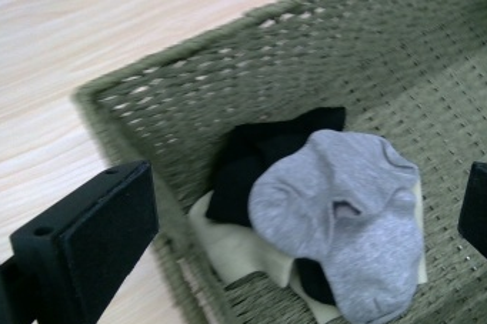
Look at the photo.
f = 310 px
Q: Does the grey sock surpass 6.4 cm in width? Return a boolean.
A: true
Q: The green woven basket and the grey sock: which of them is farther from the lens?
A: the green woven basket
